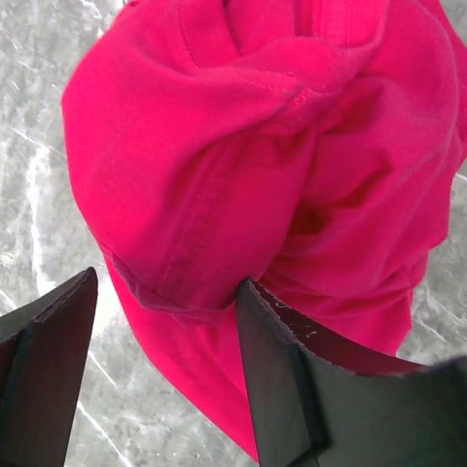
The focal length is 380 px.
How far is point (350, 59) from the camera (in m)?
0.131
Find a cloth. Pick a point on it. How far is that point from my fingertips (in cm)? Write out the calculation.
Where the fingertips would meet: pixel (165, 281), depth ~ 14.9 cm
Cloth: pixel (280, 143), depth ~ 13.5 cm
Ahead = object depth - fingertip depth = 13.5 - 14.9 = -1.4 cm
Right of the fingertips ~ 4.1 cm
Down from the fingertips ~ -5.0 cm
Total distance = sqrt(ahead**2 + right**2 + down**2) = sqrt((-1.4)**2 + 4.1**2 + (-5.0)**2) = 6.6 cm
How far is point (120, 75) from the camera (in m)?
0.154
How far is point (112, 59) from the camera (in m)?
0.158
